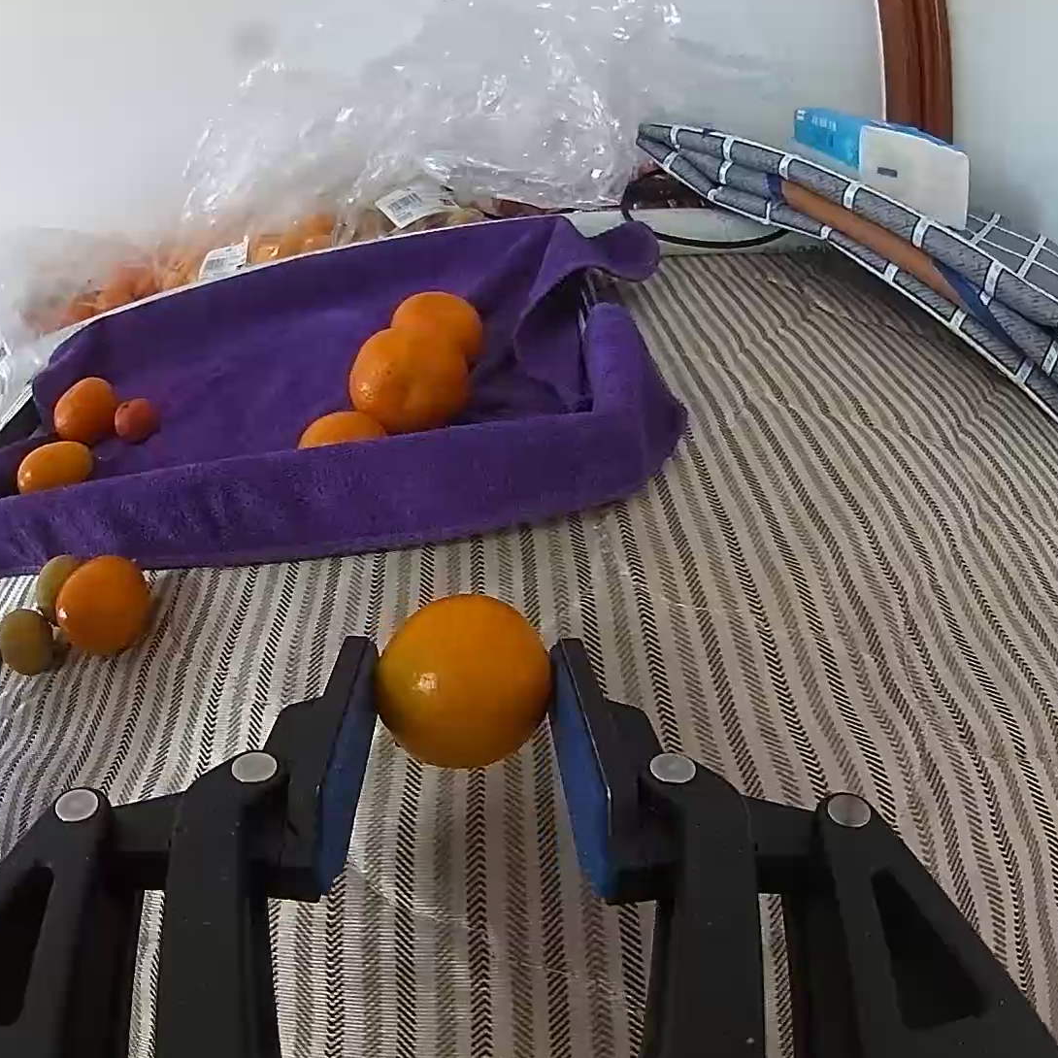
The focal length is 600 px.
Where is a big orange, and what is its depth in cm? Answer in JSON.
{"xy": [464, 682], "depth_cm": 10.1}
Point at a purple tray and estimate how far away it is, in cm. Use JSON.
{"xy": [297, 503], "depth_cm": 18.5}
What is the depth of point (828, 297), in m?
0.278
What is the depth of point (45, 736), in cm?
15.8
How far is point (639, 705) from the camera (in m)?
0.140
